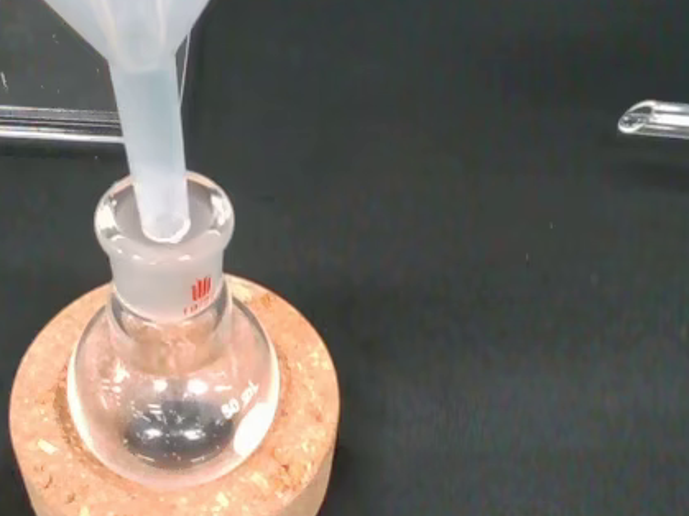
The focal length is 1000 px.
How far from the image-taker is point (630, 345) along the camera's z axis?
298 mm

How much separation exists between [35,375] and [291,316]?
2.55 inches

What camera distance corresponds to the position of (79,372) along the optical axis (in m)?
0.225

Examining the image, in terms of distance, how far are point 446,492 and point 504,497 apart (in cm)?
1.5

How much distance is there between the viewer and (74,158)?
32.9 centimetres

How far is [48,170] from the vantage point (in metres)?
0.325

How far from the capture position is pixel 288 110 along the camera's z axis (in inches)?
13.96

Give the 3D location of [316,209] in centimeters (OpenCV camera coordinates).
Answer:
(-0.9, -1.6, 32.3)

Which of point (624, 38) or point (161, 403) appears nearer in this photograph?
point (161, 403)

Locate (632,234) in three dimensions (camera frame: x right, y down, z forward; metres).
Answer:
(0.091, -0.008, 0.329)

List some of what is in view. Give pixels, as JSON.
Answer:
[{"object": "stem", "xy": [152, 152]}, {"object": "cork ring", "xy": [178, 502]}]

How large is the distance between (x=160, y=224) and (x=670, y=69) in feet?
0.863

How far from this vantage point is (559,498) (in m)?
0.263

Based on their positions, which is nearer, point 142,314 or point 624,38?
point 142,314

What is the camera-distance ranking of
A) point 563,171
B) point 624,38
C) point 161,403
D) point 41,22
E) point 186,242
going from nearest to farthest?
point 186,242 → point 161,403 → point 563,171 → point 41,22 → point 624,38

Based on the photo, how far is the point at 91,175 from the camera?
325 mm

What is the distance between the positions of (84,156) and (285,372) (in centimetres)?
12.8

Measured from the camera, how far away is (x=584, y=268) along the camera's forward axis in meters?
0.317
